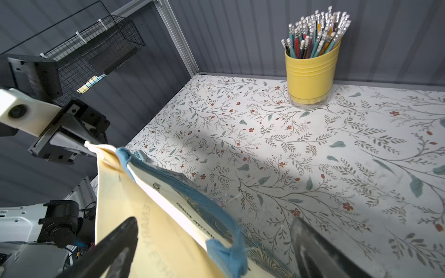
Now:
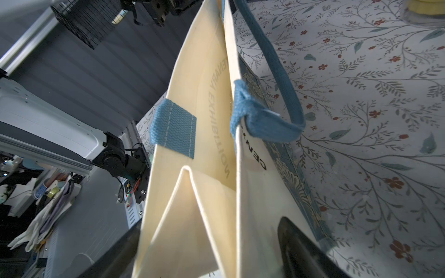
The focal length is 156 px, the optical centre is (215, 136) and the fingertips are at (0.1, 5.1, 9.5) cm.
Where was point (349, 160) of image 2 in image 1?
[271, 199]
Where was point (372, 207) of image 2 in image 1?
[286, 233]
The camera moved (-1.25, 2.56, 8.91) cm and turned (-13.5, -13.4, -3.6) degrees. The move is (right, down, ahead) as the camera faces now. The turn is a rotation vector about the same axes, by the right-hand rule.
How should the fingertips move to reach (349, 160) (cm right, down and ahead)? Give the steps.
Match in image 1: (271, 199)
Lens distortion: small
With the camera's turn undone = (271, 199) rotated by (13.5, 13.4, 3.6) degrees = (308, 168)
Shift in x = 308 − 349 = -41 px
Pixels from centre = 308 − 215 = 93 px
Depth = (focal length × move right − pixels from centre × move ahead) / shift = (156 × (-1.25) − 93 × 8.91) / (-41) = (-195 − 828.63) / (-41) = -1023.63 / (-41) = 25.0 cm
Right of the camera ≈ 21.6 cm
Down from the camera ≈ 3.7 cm
From the fingertips = (right, down, depth) − fingertips = (21.6, 3.7, 25.0) − (0.1, 5.1, 9.5) = (21.5, -1.4, 15.5) cm
Is that point where the fingertips would close? no
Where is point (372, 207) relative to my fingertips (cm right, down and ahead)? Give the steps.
Match in image 1: (286, 233)
Lens distortion: small
With the camera's turn undone = (286, 233) rotated by (13.5, 13.4, 3.6) degrees = (318, 202)
Shift in x = 318 − 372 = -54 px
Pixels from centre = 318 − 215 = 103 px
Depth = (focal length × move right − pixels from centre × move ahead) / shift = (156 × (-1.25) − 103 × 8.91) / (-54) = (-195 − 917.73) / (-54) = -1112.73 / (-54) = 20.6 cm
Right of the camera ≈ 20.8 cm
Down from the camera ≈ 8.8 cm
From the fingertips = (right, down, depth) − fingertips = (20.8, 8.8, 20.6) − (0.1, 5.1, 9.5) = (20.7, 3.7, 11.1) cm
Is that point where the fingertips would close? no
